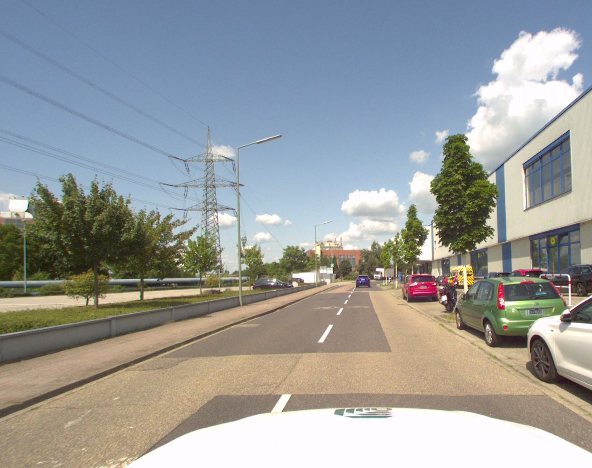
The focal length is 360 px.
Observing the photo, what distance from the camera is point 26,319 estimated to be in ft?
32.4

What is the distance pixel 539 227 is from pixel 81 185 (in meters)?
24.2

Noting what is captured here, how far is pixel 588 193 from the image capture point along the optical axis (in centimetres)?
1636

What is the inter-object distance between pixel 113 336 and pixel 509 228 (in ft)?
90.2

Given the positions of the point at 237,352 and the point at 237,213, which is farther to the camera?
the point at 237,213

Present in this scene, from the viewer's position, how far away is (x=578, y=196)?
17.3 meters

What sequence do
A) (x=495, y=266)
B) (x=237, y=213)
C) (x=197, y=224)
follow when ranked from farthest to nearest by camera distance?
(x=495, y=266)
(x=237, y=213)
(x=197, y=224)

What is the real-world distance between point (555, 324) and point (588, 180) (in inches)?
682

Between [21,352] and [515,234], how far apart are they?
93.1 ft

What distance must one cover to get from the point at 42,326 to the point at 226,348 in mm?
4317

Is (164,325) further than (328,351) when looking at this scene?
Yes

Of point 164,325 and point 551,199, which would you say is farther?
point 551,199

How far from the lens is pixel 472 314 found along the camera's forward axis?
316 inches

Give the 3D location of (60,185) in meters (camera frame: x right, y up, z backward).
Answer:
(-6.92, 1.34, -12.47)

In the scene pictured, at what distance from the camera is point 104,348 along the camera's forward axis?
8.68 m

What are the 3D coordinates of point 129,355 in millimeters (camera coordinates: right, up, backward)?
(-3321, -2494, -7793)

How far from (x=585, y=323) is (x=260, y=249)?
2536 cm

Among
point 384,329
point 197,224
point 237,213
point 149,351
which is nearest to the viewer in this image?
point 149,351

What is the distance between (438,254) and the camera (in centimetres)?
5557

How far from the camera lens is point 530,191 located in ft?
86.9

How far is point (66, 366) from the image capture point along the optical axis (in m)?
7.08

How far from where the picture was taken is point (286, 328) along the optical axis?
1096cm

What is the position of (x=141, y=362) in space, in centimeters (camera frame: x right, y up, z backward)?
(-302, -258, -760)
